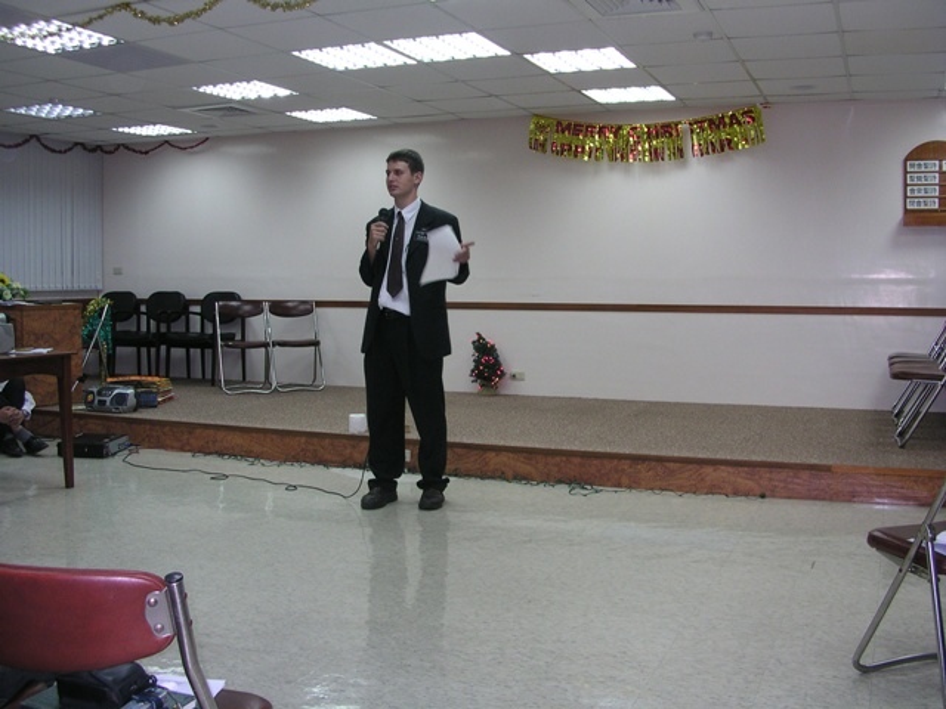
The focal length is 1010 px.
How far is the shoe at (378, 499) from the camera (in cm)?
512.2
